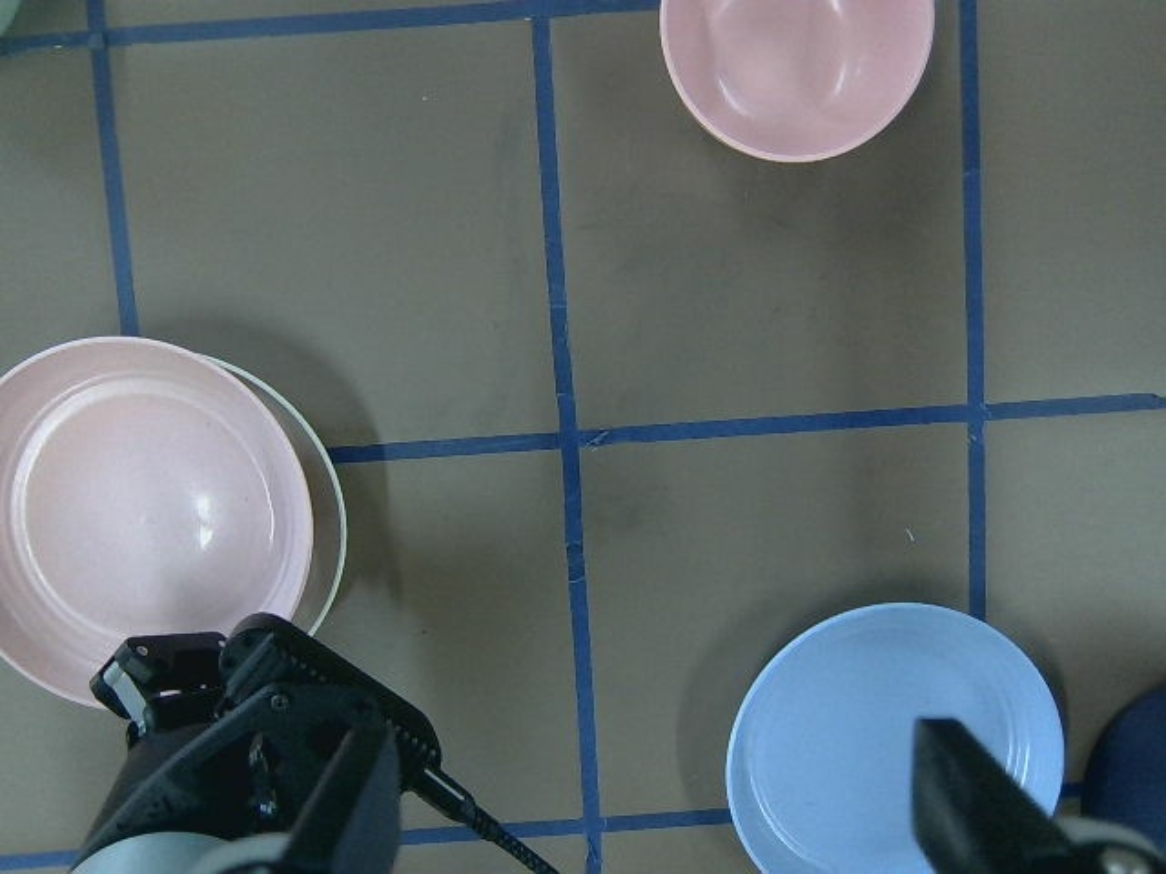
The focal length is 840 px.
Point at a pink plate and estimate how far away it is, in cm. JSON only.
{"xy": [791, 81], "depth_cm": 46.7}
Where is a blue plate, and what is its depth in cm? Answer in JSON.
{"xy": [820, 745], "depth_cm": 51.2}
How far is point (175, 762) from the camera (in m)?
0.28
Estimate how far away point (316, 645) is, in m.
0.30
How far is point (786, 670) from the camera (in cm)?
50.2
